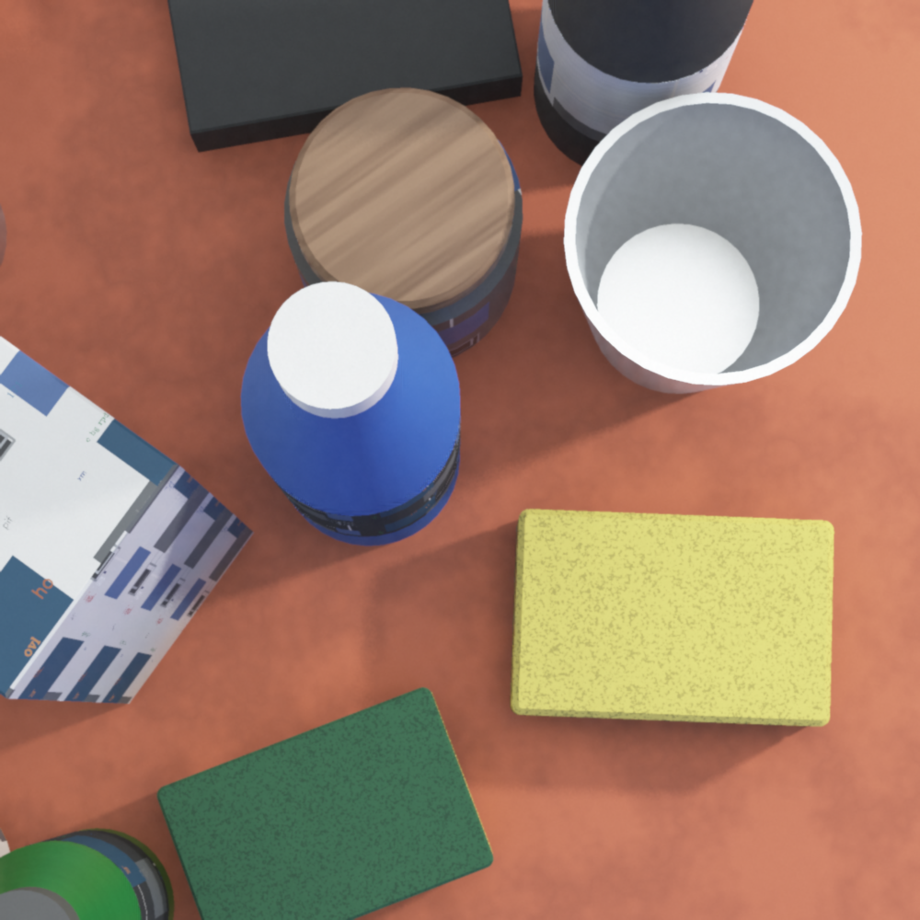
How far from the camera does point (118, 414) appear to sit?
0.77 meters

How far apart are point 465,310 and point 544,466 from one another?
94mm

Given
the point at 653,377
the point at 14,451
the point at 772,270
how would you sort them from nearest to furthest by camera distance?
the point at 14,451 < the point at 653,377 < the point at 772,270

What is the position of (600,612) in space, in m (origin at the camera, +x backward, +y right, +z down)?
(-0.733, 0.044, 0.048)

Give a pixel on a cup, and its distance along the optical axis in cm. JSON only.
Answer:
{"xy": [710, 242], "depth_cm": 77.5}

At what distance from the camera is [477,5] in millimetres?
762

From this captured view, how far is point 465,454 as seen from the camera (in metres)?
0.77

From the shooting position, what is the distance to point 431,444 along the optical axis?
62.2 centimetres

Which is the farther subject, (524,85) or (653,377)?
(524,85)

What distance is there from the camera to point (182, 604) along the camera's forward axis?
0.73 m

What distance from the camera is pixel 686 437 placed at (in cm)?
77.2

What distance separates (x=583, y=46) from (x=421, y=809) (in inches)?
9.47

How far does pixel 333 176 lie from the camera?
678 millimetres

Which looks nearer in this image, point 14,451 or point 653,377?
point 14,451

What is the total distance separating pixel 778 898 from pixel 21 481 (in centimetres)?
31.8

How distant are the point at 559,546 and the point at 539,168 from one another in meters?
0.13

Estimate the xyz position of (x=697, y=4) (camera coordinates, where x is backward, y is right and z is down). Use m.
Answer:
(-0.625, 0.064, -0.123)

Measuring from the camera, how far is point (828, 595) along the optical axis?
73.4 cm
